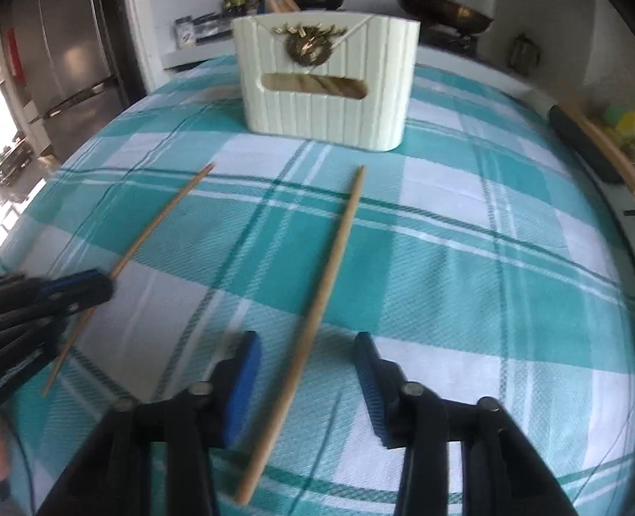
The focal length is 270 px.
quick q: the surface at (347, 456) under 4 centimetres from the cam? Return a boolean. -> false
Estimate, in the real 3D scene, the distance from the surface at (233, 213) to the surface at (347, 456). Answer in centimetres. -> 16.6 centimetres
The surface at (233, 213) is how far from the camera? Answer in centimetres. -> I'd say 18.1 centimetres.
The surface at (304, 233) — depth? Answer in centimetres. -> The depth is 17.0 centimetres.
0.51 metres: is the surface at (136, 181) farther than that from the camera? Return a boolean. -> false
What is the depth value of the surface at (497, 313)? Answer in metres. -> 0.134 metres or so.
